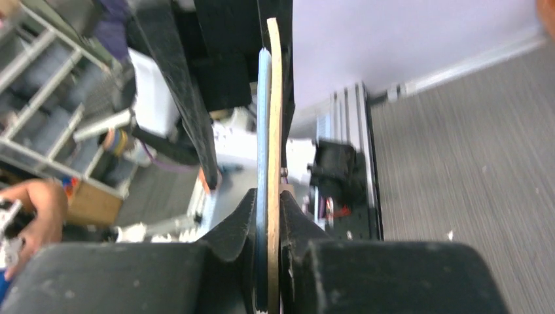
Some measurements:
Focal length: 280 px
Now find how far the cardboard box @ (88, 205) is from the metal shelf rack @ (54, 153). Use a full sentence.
The segment joining the metal shelf rack @ (54, 153) and the cardboard box @ (88, 205) has a length of 655 millimetres.

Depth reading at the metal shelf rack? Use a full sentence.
The range from the camera to the metal shelf rack is 3013 millimetres.

